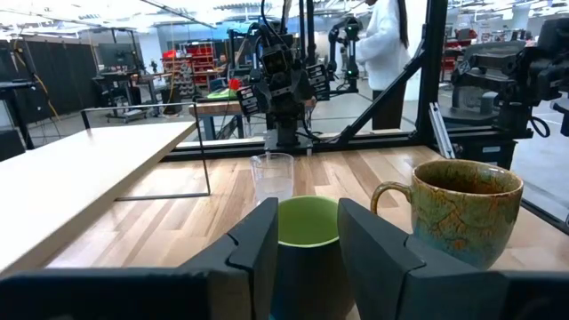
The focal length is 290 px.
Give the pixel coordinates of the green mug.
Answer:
(307,239)

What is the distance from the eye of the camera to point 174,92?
195.09 inches

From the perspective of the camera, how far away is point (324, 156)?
749mm

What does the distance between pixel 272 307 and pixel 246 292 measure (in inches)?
9.58

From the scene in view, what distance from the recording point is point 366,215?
88 mm

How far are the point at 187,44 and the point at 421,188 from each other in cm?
516.8

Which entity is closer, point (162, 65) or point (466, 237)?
point (466, 237)

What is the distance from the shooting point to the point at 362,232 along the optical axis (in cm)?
8.0

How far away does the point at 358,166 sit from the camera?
665 mm

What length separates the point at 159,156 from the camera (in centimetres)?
36.2

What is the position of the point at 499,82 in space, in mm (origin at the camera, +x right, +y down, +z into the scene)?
(562, -211, 752)

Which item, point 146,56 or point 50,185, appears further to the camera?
point 146,56

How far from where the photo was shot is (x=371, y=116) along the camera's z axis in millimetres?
730

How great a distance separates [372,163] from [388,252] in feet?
2.115

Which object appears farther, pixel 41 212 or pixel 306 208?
pixel 306 208

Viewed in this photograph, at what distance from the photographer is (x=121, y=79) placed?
15.494 ft

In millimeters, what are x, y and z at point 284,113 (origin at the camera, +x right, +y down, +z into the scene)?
(-6, -127, 750)

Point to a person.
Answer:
(386, 44)
